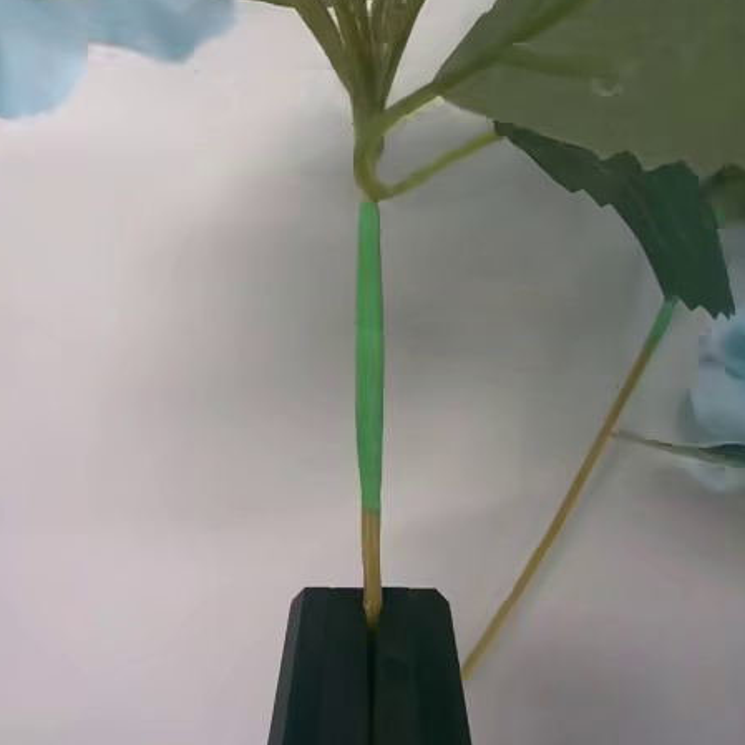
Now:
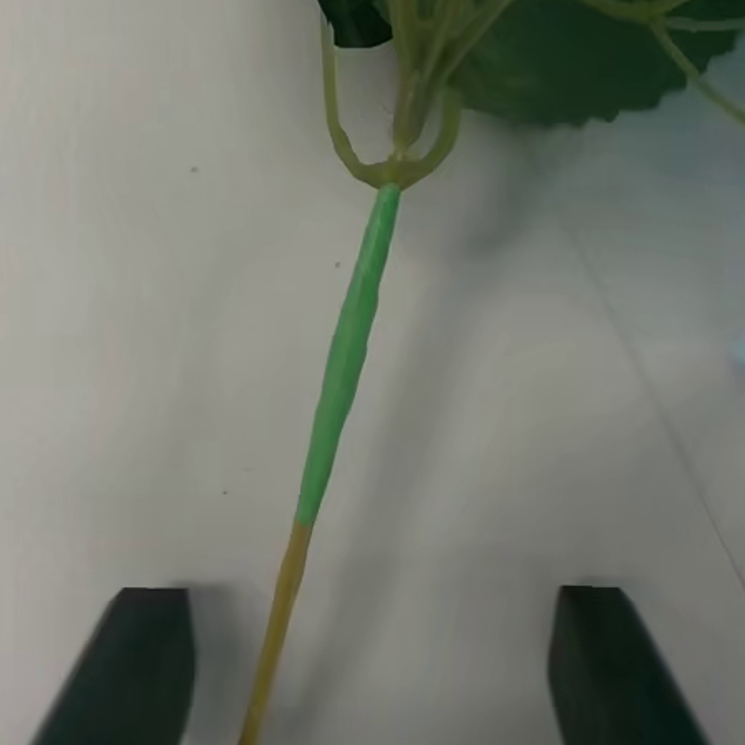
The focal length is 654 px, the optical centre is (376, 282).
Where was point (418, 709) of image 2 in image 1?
[646, 477]
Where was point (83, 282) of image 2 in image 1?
[529, 235]
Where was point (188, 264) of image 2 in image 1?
[579, 241]
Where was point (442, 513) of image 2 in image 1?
[674, 388]
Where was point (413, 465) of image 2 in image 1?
[665, 362]
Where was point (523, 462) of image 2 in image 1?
[716, 375]
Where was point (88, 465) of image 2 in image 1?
[515, 320]
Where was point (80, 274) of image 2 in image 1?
[528, 231]
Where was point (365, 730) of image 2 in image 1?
[620, 480]
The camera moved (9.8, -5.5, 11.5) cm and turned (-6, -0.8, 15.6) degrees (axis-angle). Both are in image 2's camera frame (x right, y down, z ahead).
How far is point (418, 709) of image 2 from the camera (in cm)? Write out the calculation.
In image 1: (646, 477)
Lens distortion: small
With the camera's turn undone = (646, 477) rotated by (6, 0.8, -15.6) degrees = (684, 327)
Parallax in y = 327 - 709 = -382 px
Pixels from centre = 327 - 282 = 45 px
Depth = (focal length · move down - pixels from centre · move ahead) / parallax = (654 · (-5.5) - 45 · 11.5) / (-382) = (-3597 - 517.5) / (-382) = -4114.5 / (-382) = 10.8 cm
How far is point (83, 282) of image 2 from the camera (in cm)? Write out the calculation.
In image 1: (529, 235)
Lens distortion: small
With the camera's turn undone = (529, 235) rotated by (6, 0.8, -15.6) degrees = (513, 124)
Parallax in x = 513 - 83 = 430 px
Pixels from centre = 513 - 376 = 137 px
Depth = (focal length · move right - pixels from centre · move ahead) / parallax = (654 · 9.8 - 137 · 11.5) / 430 = (6409.2 - 1575.5) / 430 = 4833.7 / 430 = 11.2 cm
